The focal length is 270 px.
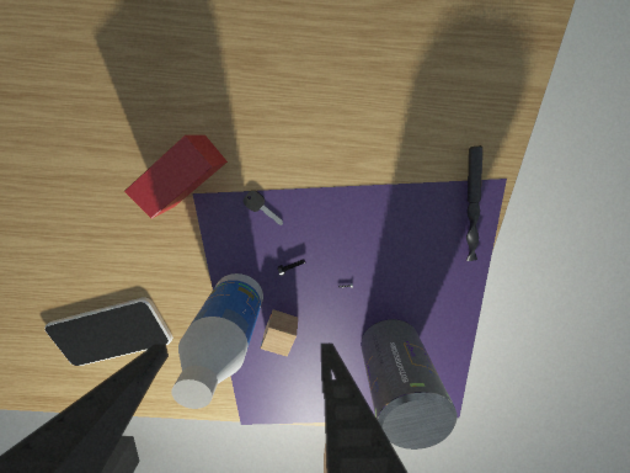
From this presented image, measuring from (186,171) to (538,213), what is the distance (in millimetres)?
1164

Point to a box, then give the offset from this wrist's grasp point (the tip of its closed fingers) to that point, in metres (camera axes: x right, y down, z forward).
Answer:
[176, 175], offset (-0.087, -0.104, 0.112)

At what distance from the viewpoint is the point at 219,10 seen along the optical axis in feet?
0.761

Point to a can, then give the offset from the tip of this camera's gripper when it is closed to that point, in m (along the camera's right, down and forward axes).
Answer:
(406, 387), offset (0.116, 0.086, 0.125)

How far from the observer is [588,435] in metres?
1.378

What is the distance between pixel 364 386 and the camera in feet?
1.256

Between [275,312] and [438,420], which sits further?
[275,312]

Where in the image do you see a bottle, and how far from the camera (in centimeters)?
[217,339], 22.9 centimeters

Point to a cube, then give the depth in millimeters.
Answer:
(279, 333), 309 millimeters

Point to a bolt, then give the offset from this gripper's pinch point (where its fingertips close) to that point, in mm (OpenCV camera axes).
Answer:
(289, 266), offset (4, -17, 184)

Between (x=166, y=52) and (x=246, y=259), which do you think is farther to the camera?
(x=246, y=259)

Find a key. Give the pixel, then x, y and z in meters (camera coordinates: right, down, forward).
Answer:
(259, 205), at (-0.059, -0.033, 0.288)

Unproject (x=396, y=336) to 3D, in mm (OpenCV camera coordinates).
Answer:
(92, 113, 309)

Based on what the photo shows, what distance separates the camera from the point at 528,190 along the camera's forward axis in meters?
0.940

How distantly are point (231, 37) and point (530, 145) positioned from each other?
1.019 meters

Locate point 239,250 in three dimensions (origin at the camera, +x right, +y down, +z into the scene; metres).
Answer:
(-0.086, 0.016, 0.310)

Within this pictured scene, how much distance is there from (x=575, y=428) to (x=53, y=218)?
213.6 cm

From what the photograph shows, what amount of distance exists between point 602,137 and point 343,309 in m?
1.117

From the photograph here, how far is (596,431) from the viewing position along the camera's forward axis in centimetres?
136.9

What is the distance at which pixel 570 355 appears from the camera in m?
1.196

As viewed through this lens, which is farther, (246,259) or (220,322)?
(246,259)

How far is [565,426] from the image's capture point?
1.357 metres

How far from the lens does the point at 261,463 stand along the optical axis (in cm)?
146.7
